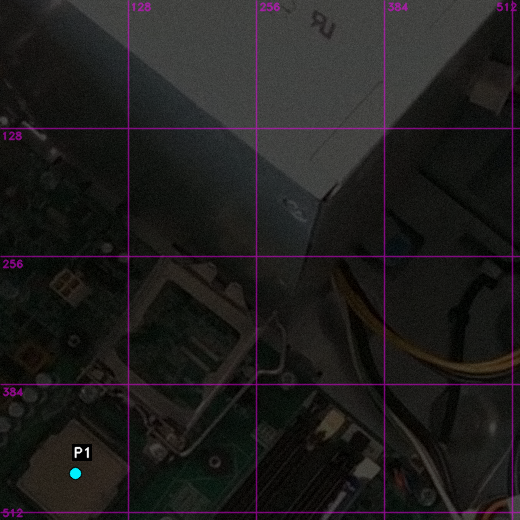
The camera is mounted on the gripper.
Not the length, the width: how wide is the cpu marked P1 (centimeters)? Approximately 3.4 centimeters.
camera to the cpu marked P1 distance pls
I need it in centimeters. Looks like 23.0 centimeters.
